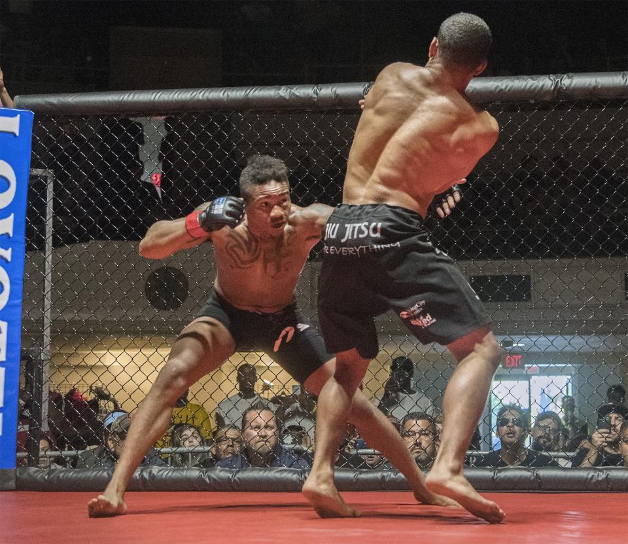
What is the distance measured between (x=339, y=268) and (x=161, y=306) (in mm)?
6066

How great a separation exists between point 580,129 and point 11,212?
6152 mm

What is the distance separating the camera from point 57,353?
8.20 meters

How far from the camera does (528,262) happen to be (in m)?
7.64

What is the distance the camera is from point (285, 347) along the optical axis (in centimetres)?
234

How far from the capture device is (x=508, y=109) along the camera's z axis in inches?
123

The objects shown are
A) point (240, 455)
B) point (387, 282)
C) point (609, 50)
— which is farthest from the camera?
point (609, 50)

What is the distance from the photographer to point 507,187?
7.10 meters

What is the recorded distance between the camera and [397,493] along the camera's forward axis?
2729mm

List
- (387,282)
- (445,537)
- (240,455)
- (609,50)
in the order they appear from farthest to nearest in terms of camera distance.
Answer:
(609,50) > (240,455) > (387,282) > (445,537)

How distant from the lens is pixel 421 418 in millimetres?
3471

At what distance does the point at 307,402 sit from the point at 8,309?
2278mm

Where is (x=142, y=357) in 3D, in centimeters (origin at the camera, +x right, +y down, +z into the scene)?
(-202, 100, 946)

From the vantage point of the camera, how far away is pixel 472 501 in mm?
1613

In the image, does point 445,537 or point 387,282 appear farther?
point 387,282

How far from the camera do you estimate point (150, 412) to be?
2.08 meters

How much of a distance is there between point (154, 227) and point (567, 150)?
5945 mm

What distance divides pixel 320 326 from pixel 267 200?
42cm

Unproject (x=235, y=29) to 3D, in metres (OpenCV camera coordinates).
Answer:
(-0.93, -2.86, 9.44)

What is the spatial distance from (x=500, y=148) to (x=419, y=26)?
101 inches

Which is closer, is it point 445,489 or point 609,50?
point 445,489

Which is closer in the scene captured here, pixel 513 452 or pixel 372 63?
pixel 513 452

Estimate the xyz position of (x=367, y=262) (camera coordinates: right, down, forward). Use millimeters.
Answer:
(122, -22, 1827)
